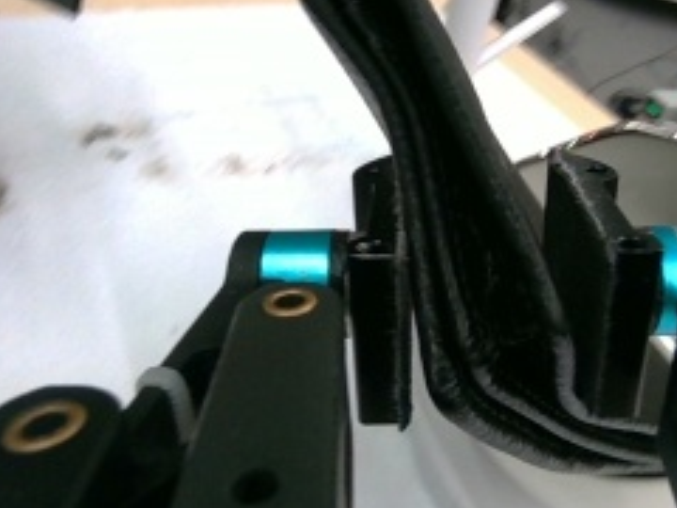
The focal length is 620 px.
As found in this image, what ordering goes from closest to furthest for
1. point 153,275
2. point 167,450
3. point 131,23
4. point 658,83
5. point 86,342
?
point 167,450 → point 86,342 → point 153,275 → point 131,23 → point 658,83

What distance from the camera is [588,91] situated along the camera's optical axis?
183.9 centimetres

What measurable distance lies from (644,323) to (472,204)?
0.032m

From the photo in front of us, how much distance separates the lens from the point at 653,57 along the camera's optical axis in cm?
208.4

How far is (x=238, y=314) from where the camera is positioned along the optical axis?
7.5 cm

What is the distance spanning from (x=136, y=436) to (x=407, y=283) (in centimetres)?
4.2

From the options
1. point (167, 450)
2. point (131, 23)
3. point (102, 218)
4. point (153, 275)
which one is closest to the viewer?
point (167, 450)

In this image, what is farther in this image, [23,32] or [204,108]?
[23,32]

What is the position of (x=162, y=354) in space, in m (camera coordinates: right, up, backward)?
(-0.065, -0.038, -0.246)

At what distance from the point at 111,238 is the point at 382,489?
0.533 feet

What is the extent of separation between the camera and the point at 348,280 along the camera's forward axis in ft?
0.289

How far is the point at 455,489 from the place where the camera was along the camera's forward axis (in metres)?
0.203

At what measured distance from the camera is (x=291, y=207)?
0.314 m

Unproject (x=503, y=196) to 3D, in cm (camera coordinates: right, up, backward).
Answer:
(2.7, 0.9, -9.6)

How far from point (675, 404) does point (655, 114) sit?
5.618 ft

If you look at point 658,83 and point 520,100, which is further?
point 658,83

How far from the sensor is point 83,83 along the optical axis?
374 mm

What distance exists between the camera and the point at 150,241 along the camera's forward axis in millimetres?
289

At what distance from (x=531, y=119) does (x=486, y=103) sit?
33 mm

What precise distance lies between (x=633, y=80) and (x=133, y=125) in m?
2.004

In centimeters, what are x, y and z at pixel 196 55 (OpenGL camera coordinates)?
(-9.1, 12.9, -41.3)

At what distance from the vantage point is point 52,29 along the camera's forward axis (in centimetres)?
41.4

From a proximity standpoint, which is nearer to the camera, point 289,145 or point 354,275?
point 354,275
